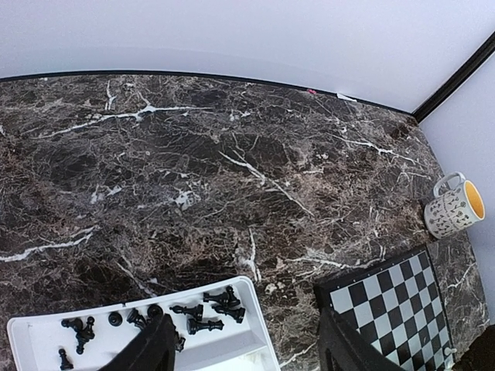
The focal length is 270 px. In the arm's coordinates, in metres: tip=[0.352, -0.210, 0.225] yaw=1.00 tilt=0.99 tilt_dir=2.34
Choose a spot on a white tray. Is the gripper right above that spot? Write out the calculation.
White tray: pixel (241, 347)
Spot straight below the gripper: (184, 325)
Offset right in the picture ≈ 0.066 m
Offset up in the picture ≈ -0.024 m
Picture right, in the arm's axes = (cos(yaw), sin(yaw)) = (cos(1.00), sin(1.00)) = (0.540, 0.841)
Picture up, in the arm's axes = (-sin(yaw), cos(yaw)) = (-0.841, 0.540)
Move = offset right × picture right + offset up × picture up = 0.066 × (0.540, 0.841) + (-0.024) × (-0.841, 0.540) = (0.056, 0.043) m
Target = tip + move = (0.352, -0.210) + (0.056, 0.043) = (0.408, -0.167) m
Distance to move = √(0.056² + 0.043²) = 0.071 m
Lined up (within 0.02 m)? 0.071 ≥ 0.02, so no
